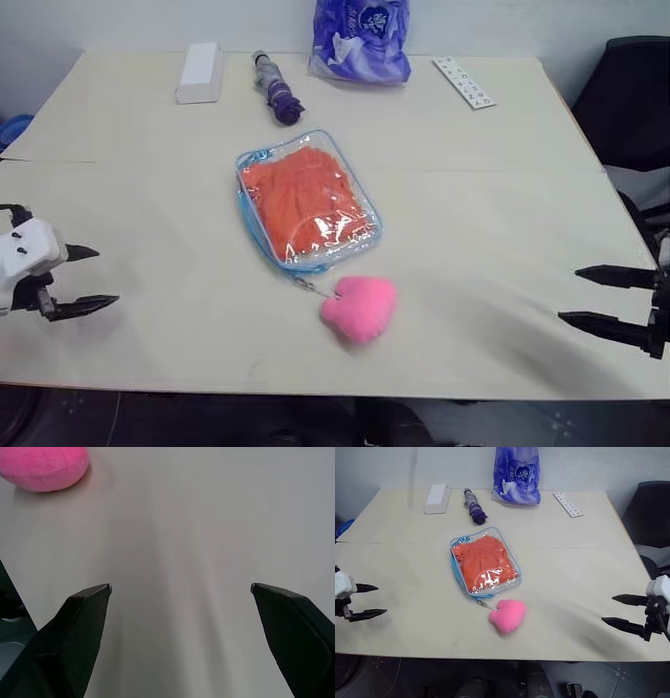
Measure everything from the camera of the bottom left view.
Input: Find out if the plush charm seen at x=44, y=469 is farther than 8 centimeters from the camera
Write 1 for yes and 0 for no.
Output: 1
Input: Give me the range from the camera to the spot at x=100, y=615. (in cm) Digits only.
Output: 8.8
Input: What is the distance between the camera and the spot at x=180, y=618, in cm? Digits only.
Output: 16.9
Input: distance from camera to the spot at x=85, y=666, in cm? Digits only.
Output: 6.9
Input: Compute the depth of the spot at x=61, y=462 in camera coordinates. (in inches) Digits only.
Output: 7.8
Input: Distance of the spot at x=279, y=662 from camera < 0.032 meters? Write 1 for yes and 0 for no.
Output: 0
